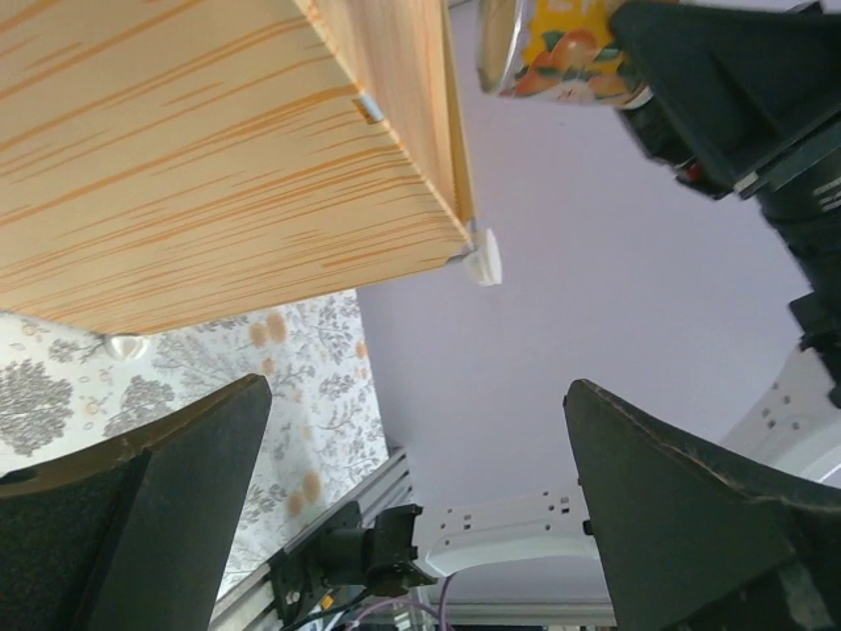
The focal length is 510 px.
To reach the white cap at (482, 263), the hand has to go right.
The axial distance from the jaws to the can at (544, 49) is 13.4 centimetres.
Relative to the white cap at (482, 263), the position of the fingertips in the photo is lower.
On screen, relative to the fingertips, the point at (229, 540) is lower.
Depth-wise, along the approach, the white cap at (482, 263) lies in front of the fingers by 14.5 centimetres.
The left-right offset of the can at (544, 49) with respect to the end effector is 5.3 centimetres right.
